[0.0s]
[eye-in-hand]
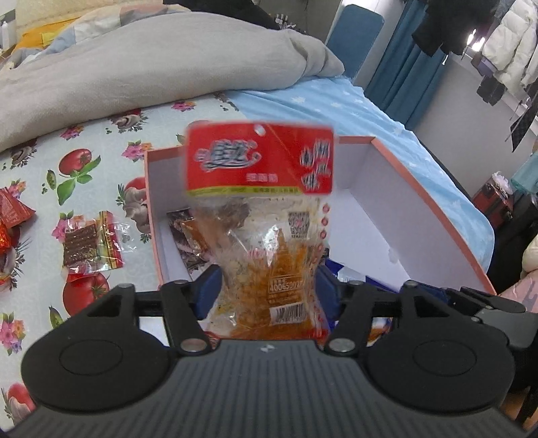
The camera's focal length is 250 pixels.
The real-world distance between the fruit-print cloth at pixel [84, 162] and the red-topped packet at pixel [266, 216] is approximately three hundred seventy-eight millimetres.
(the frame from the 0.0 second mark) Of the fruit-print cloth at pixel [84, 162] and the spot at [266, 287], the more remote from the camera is the fruit-print cloth at pixel [84, 162].
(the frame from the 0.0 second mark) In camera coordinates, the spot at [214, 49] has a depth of five hundred forty-one millimetres.
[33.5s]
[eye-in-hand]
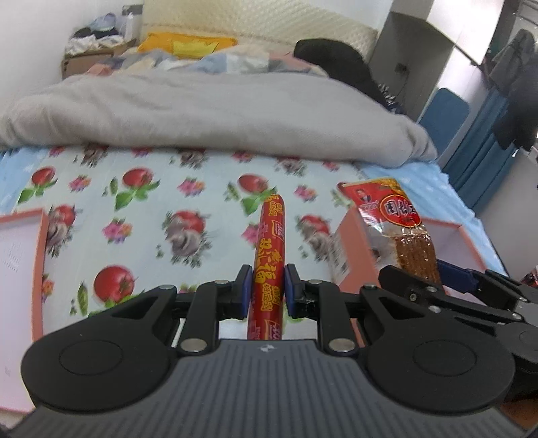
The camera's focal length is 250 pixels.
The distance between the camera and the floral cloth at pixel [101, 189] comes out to four hundred thirty-eight millimetres.
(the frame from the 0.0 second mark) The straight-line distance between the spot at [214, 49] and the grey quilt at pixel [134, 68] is two hundred seventeen millimetres.
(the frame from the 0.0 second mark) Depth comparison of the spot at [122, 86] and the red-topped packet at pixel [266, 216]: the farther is the spot at [122, 86].
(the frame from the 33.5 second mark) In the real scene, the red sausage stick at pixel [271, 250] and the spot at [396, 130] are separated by eight hundred seventy-three millimetres, point to point.
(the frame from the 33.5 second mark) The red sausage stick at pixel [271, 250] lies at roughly one hundred sixty-one millimetres from the camera.
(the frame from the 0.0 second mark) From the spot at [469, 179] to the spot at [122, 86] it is two thousand four hundred one millimetres.
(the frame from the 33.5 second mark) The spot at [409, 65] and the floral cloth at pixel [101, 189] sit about two thousand four hundred six millimetres from each other.
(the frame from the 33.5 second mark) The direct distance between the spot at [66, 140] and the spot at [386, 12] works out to two thousand three hundred thirty-seven millimetres.
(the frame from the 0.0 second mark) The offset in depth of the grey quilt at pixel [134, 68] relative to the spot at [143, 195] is eighty-eight millimetres.
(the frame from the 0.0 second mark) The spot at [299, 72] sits seven hundred one millimetres from the camera.
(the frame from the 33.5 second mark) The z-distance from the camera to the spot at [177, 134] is five hundred fifty-one millimetres.
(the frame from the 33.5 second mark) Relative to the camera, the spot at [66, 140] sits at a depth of four hundred seventy-four millimetres.
